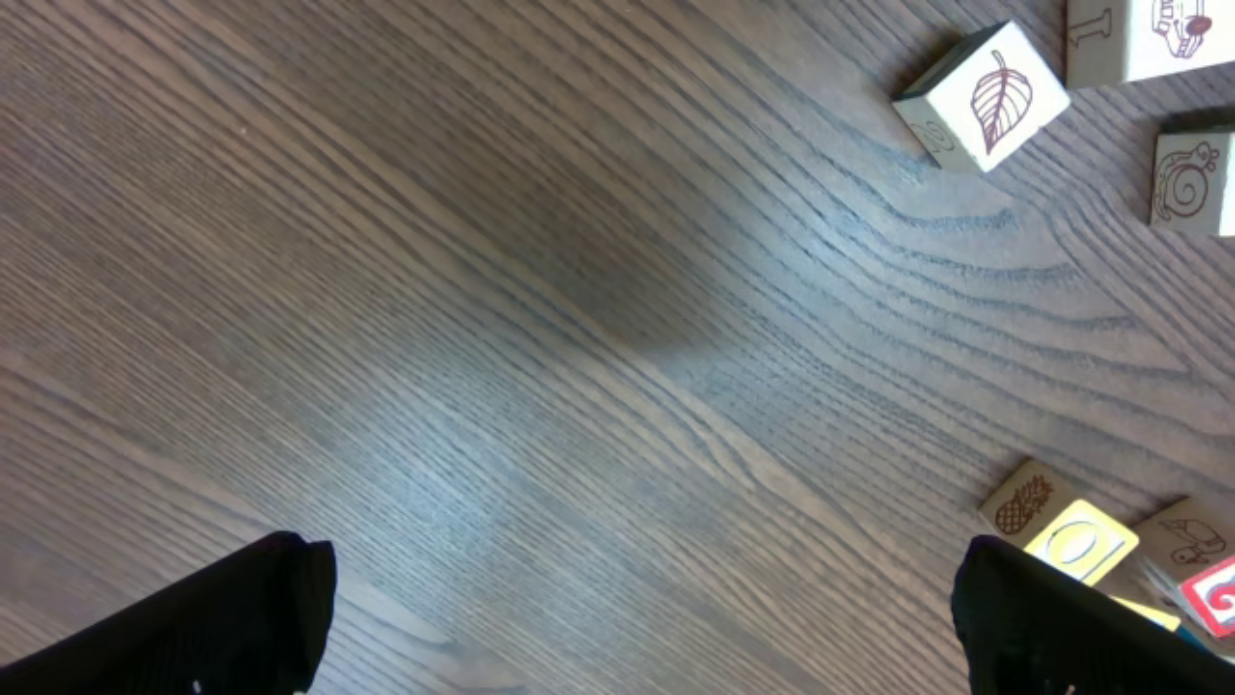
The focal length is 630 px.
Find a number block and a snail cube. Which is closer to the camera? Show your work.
Number block: pixel (1044, 520), depth ~ 21.9 cm
Snail cube: pixel (1193, 190), depth ~ 19.1 cm
Compare the depths: 19.1 < 21.9
Closer: snail cube
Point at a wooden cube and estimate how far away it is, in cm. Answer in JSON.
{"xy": [975, 107], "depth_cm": 17.8}
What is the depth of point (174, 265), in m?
0.239
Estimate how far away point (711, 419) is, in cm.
24.5
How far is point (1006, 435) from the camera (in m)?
0.240
